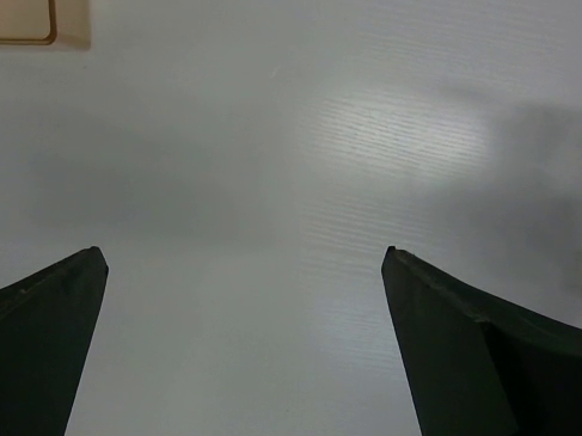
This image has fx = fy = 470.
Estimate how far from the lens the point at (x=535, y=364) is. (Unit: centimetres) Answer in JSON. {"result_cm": 7.2}
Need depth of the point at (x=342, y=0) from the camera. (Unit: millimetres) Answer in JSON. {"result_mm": 296}
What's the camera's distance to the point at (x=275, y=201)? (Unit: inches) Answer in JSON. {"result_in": 12.8}
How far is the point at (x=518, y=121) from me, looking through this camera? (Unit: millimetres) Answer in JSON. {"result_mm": 322}
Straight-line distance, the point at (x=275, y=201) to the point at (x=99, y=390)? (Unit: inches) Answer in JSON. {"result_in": 7.8}
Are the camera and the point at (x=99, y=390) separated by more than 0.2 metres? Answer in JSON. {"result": true}
